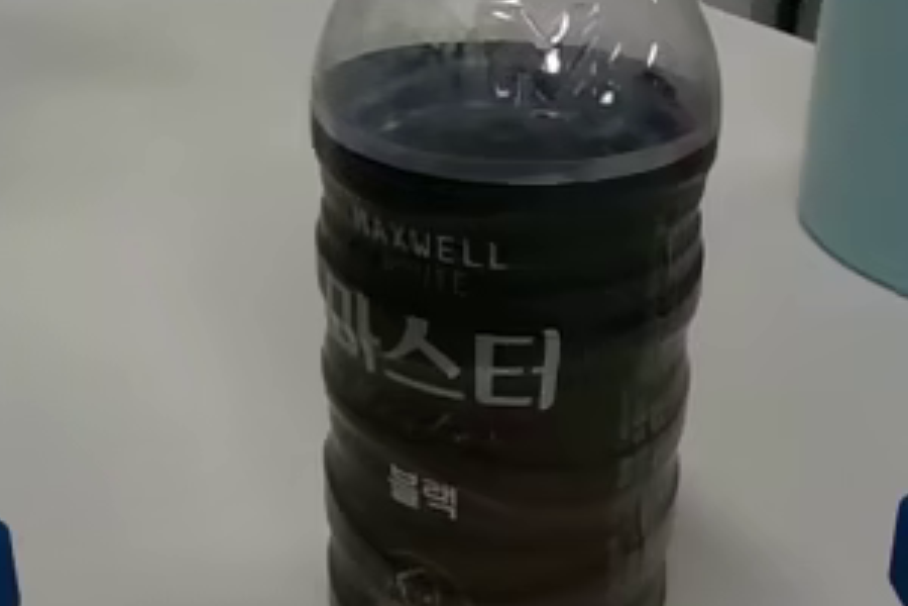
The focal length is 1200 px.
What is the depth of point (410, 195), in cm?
17.6
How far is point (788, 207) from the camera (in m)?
0.45
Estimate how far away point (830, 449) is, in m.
0.31
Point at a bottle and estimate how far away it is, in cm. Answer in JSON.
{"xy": [519, 146], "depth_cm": 17.1}
